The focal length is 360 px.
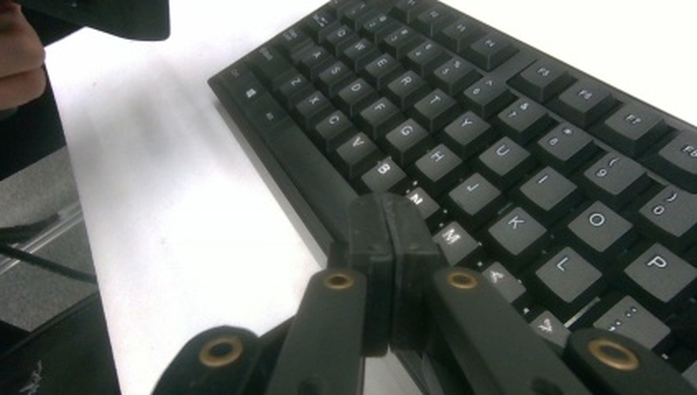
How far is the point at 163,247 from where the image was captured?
0.17 m

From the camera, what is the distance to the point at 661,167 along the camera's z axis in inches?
4.58

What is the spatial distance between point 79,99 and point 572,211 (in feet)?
1.02

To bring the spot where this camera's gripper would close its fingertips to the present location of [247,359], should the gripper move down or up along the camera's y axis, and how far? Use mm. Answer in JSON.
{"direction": "down", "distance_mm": 17}

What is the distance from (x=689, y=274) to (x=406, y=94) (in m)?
0.11

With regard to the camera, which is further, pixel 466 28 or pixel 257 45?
pixel 257 45

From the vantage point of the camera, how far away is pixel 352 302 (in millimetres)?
62

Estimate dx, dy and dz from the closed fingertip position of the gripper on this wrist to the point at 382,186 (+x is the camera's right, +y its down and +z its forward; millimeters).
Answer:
(4, -11, 25)

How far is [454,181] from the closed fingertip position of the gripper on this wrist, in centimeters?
3.9

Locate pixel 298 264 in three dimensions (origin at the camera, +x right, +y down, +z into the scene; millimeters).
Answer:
(-21, 28, 150)

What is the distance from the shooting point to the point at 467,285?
66mm

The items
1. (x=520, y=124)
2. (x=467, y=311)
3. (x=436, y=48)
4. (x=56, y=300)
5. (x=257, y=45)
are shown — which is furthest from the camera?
(x=56, y=300)

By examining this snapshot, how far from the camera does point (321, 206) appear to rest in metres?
0.14

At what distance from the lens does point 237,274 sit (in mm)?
154

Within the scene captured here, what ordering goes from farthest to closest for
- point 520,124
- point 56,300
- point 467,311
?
point 56,300
point 520,124
point 467,311

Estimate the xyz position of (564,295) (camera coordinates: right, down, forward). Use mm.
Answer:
(62, 28, 102)

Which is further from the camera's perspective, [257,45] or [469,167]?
[257,45]

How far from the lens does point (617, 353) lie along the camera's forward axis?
52 millimetres

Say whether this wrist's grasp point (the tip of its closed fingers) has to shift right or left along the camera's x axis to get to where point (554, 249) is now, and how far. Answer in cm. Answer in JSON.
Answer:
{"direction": "right", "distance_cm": 5.6}

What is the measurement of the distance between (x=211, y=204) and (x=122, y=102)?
127 mm

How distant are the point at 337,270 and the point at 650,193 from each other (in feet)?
0.35

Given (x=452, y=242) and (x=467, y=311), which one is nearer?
(x=467, y=311)

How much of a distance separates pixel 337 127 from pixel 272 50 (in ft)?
0.26

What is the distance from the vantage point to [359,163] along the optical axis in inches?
5.74

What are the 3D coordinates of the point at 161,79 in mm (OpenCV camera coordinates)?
(-129, -81, 246)

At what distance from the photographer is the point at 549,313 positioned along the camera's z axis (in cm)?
10.1

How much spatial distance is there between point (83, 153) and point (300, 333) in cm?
23.6
